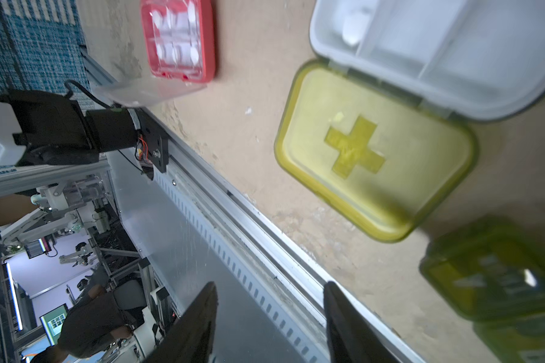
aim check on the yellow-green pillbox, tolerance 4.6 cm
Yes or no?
No

